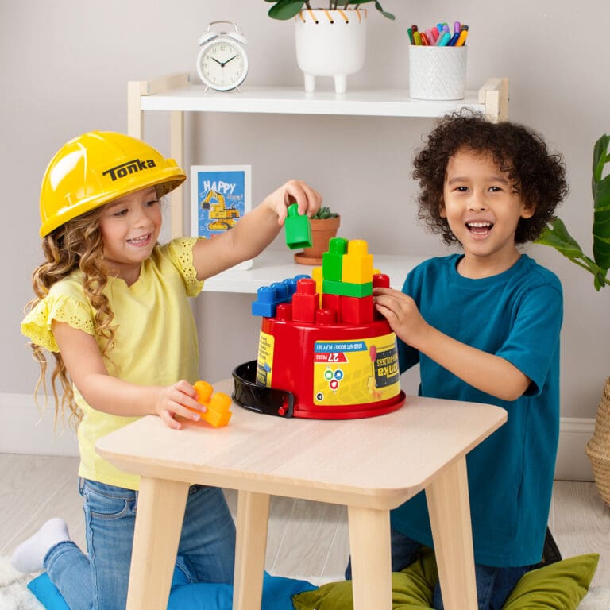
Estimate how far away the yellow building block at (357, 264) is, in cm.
293.5
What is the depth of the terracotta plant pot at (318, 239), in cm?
393.5
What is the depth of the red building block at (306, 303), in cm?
293.6
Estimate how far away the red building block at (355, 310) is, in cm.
293.6
